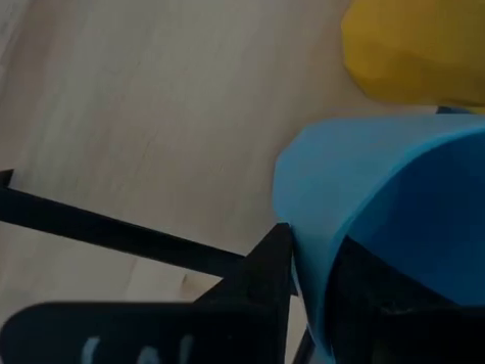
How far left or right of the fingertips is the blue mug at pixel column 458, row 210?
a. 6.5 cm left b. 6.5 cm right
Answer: b
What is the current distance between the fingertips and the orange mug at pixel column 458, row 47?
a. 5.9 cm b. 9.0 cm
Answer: b
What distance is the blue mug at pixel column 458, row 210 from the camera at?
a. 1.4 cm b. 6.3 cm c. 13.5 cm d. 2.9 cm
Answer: c
